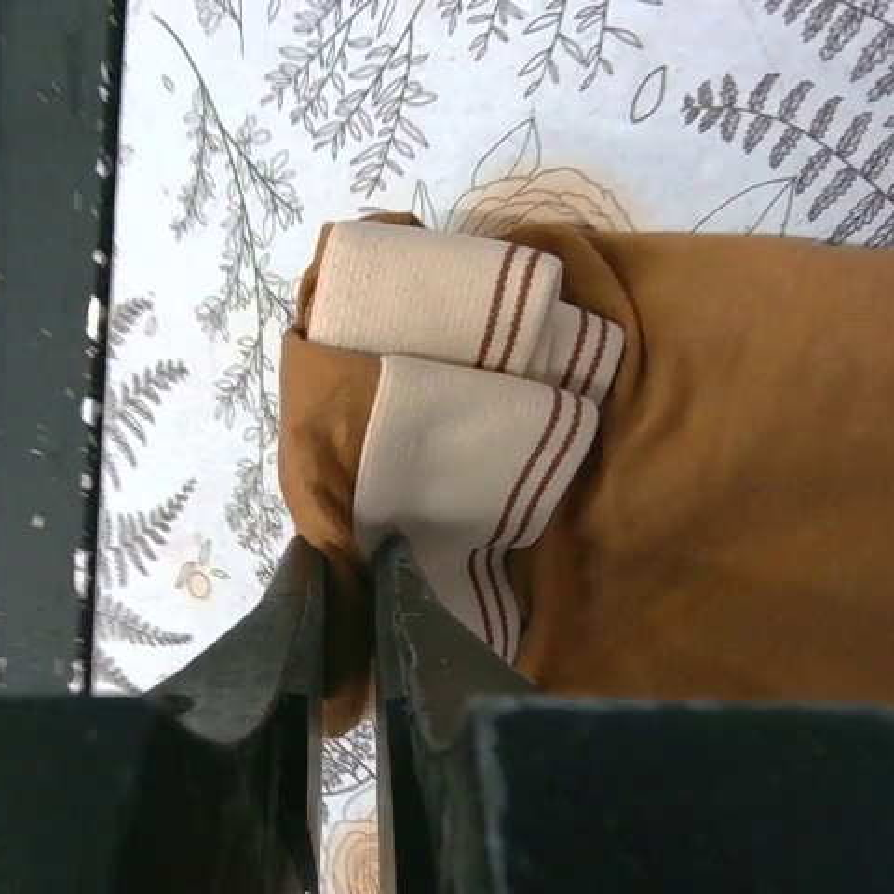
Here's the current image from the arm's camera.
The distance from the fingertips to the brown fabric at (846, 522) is eighty-one millimetres.
